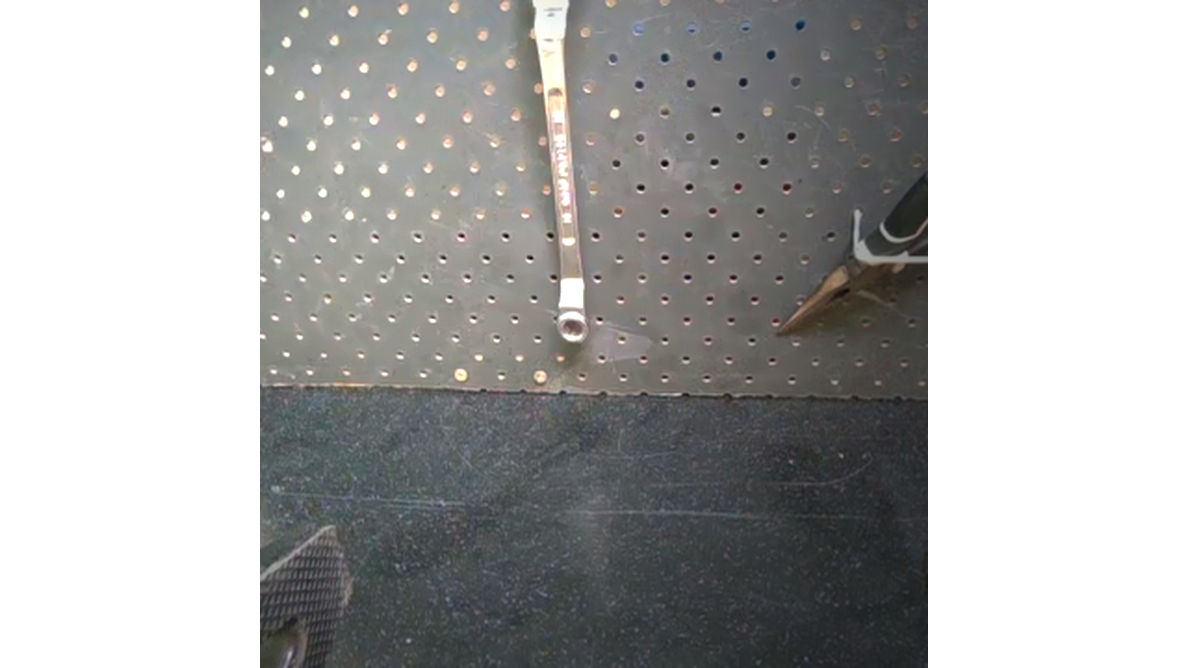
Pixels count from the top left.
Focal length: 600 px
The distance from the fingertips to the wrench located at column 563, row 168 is 25.8cm.
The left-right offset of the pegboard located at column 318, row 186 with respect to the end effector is 19.1cm left.
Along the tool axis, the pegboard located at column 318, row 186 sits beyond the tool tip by 26.3cm.
